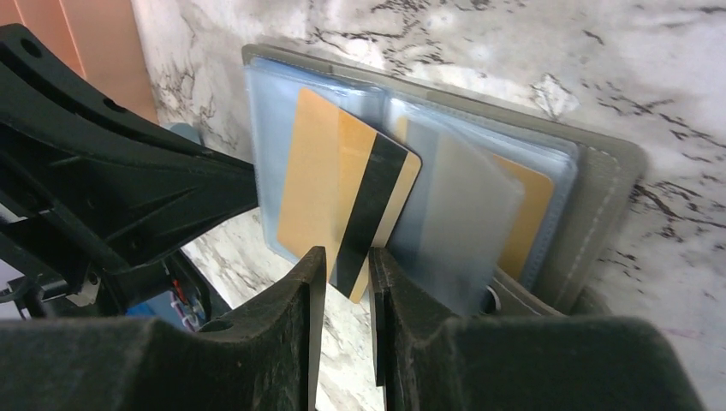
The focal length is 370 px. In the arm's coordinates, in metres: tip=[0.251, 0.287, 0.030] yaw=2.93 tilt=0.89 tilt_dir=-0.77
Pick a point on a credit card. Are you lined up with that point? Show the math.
Credit card: at (325, 189)
Spot straight below the gripper: (360, 247)
Offset right in the image: about -0.019 m
Offset up in the image: about 0.021 m
Image right, in the arm's axes = (cos(yaw), sin(yaw)) = (cos(2.93), sin(2.93)) = (-0.978, 0.210)
Image up, in the arm's axes = (-sin(yaw), cos(yaw)) = (-0.210, -0.978)
Move = offset right * image right + offset up * image up = -0.019 * (-0.978, 0.210) + 0.021 * (-0.210, -0.978) = (0.014, -0.025) m
Target = tip + move = (0.251, 0.287) + (0.014, -0.025) = (0.265, 0.262) m
Distance to move = sqrt(0.014^2 + (-0.025)^2) = 0.029 m
Lined up (within 0.02 m)? 0.029 >= 0.02, so no
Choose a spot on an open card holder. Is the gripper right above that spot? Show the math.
Open card holder: at (599, 171)
Spot straight below the gripper: (360, 247)
Offset right in the image: about 0.074 m
Offset up in the image: about 0.050 m
Image right, in the arm's axes = (cos(yaw), sin(yaw)) = (cos(2.93), sin(2.93)) = (-0.978, 0.210)
Image up, in the arm's axes = (-sin(yaw), cos(yaw)) = (-0.210, -0.978)
Move = offset right * image right + offset up * image up = 0.074 * (-0.978, 0.210) + 0.050 * (-0.210, -0.978) = (-0.083, -0.033) m
Target = tip + move = (0.251, 0.287) + (-0.083, -0.033) = (0.168, 0.254) m
Distance to move = sqrt((-0.083)^2 + (-0.033)^2) = 0.089 m
Lined up (within 0.02 m)? 0.089 >= 0.02, so no
